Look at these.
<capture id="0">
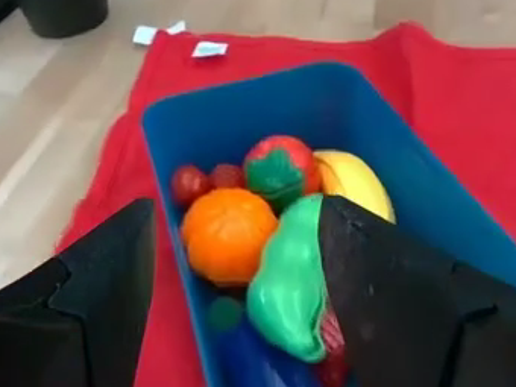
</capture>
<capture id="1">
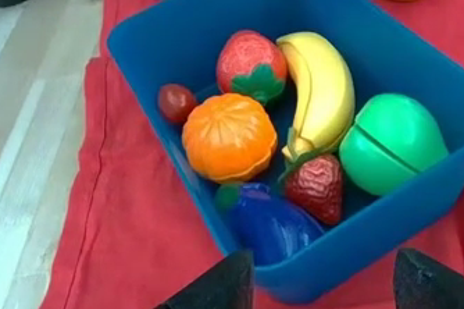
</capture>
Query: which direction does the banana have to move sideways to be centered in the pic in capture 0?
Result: Left.
